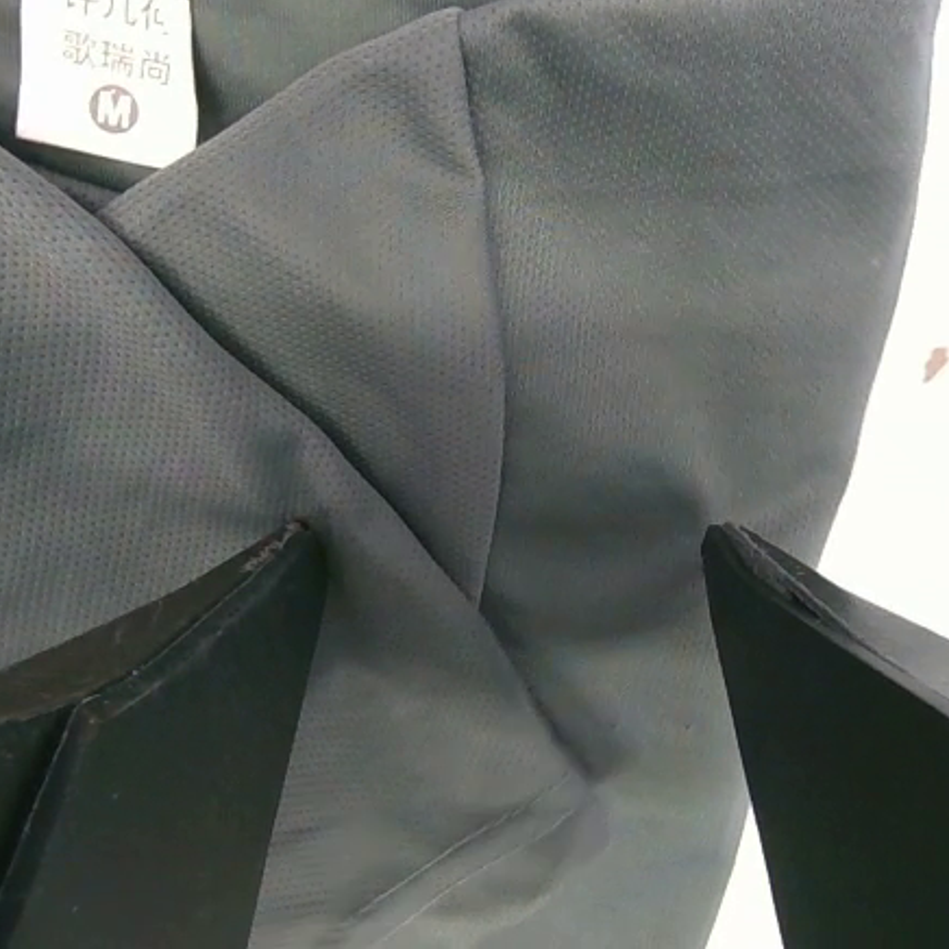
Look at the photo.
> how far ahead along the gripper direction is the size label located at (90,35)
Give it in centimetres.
about 4.1 cm
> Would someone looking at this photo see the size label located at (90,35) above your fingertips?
yes
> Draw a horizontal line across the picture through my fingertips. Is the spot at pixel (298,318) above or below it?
above
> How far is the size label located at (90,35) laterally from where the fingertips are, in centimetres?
left by 6.0 cm
